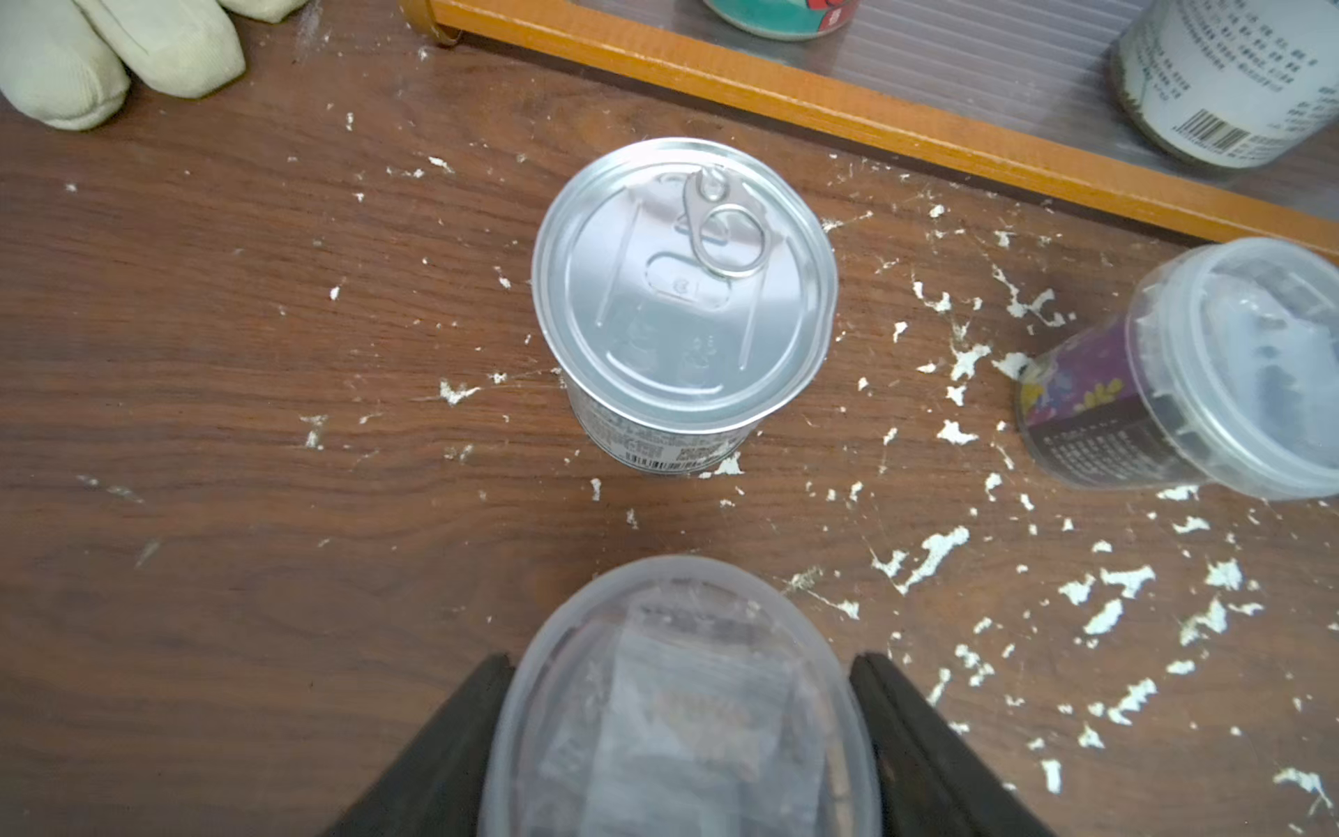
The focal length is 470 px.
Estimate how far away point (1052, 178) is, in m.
0.189
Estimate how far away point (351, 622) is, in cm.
14.3
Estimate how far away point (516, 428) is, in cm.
16.3
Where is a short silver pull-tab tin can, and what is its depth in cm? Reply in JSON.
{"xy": [682, 289], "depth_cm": 11.5}
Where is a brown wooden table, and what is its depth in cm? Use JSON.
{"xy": [216, 361], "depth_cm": 15.7}
